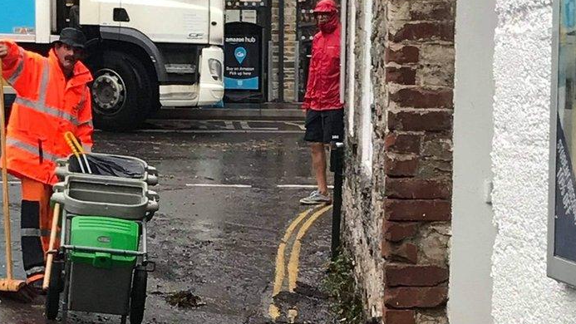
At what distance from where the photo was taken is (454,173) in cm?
486

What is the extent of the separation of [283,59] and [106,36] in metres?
6.07

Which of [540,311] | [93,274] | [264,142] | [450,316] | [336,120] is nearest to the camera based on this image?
[540,311]

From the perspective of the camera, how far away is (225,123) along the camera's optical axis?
19.3 metres

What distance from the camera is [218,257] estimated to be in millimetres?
8989

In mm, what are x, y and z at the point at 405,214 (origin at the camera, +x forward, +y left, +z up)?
(5060, -513, -231)

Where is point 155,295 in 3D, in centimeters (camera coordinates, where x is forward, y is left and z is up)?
(777, 90, -91)

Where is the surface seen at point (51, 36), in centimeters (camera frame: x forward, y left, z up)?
(1699, 351, 186)

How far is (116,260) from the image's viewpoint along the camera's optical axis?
631 centimetres

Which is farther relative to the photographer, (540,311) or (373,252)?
(373,252)

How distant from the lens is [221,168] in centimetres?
1372

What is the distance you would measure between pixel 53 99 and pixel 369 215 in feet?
7.94

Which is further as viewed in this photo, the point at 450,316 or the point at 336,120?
the point at 336,120

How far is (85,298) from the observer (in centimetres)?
639

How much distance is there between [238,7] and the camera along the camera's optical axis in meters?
21.7

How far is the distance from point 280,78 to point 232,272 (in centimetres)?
1395

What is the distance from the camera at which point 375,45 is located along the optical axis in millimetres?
5810

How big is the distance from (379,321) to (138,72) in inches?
481

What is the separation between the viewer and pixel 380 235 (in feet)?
17.2

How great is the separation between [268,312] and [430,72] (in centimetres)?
288

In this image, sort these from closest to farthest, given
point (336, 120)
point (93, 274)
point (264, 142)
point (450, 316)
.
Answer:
point (450, 316) → point (93, 274) → point (336, 120) → point (264, 142)

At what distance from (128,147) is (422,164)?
35.1 ft

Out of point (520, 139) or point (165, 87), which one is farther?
point (165, 87)
